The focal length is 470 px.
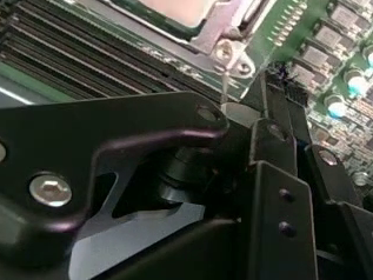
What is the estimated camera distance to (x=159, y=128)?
0.326 ft

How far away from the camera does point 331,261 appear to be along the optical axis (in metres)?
0.09

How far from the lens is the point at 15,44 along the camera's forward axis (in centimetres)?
21.5

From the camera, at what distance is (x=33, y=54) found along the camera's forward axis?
0.22 metres

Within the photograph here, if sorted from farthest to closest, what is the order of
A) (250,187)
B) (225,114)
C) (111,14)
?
(111,14) > (225,114) > (250,187)

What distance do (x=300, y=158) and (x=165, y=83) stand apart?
0.353ft

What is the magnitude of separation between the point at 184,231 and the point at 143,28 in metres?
0.14

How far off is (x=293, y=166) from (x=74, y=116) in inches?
2.02

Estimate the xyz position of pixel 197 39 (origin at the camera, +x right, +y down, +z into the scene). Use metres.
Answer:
(0.005, -0.043, 0.197)

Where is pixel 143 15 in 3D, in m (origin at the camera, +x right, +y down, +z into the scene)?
(-0.018, -0.053, 0.200)

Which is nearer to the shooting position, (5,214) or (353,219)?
(5,214)

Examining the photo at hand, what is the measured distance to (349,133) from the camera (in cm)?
21.8

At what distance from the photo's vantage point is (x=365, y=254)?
0.276 ft

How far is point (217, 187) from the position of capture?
113 mm

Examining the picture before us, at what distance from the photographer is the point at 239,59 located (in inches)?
8.08

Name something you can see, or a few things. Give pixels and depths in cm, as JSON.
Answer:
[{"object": "cpu cover", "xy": [232, 26], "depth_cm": 19.5}]
